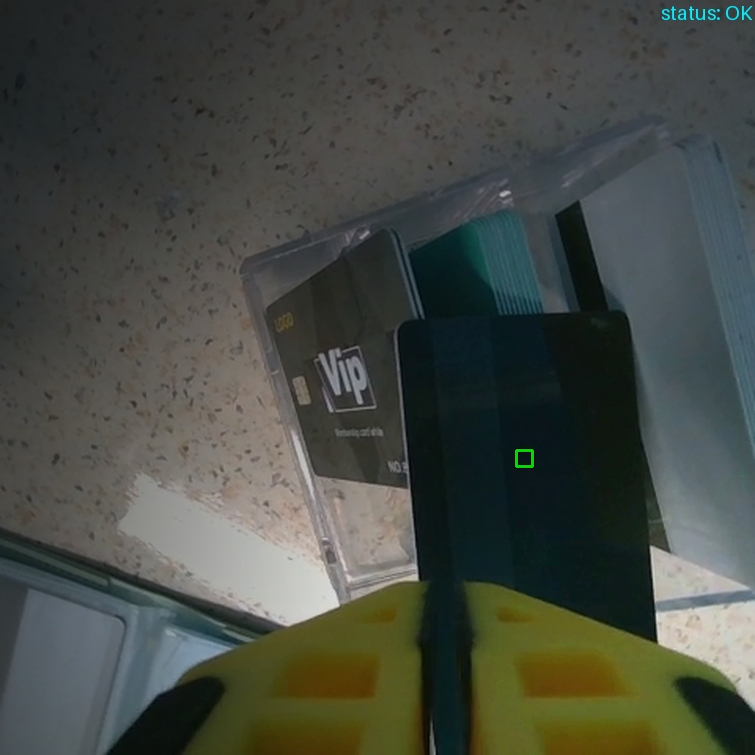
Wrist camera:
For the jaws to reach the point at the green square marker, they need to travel two centimetres to the right, one centimetre up and three centimetres forward.
